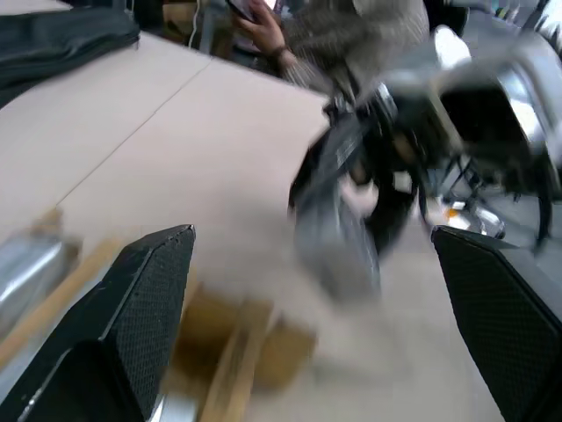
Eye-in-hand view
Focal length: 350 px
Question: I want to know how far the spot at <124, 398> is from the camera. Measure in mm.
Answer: About 61mm

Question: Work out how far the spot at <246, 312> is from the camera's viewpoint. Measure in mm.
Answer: About 184mm

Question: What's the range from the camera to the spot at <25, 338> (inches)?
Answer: About 5.2in

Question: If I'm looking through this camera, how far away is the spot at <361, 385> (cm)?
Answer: About 21.4cm

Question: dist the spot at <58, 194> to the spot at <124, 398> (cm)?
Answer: About 25.0cm

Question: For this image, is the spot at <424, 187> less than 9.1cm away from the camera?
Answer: Nope

